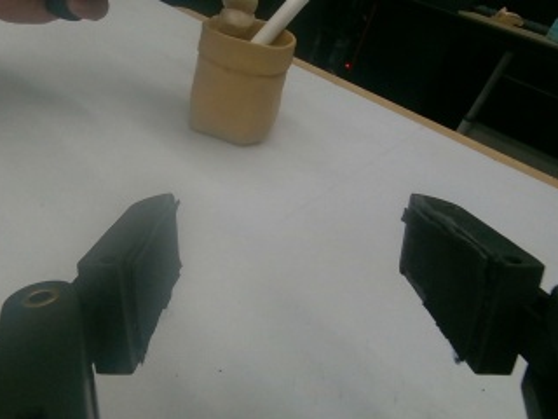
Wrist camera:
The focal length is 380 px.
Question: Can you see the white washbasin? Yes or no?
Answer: No

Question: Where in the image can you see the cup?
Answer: column 236, row 86

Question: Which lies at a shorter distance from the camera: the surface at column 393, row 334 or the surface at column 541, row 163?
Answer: The surface at column 393, row 334

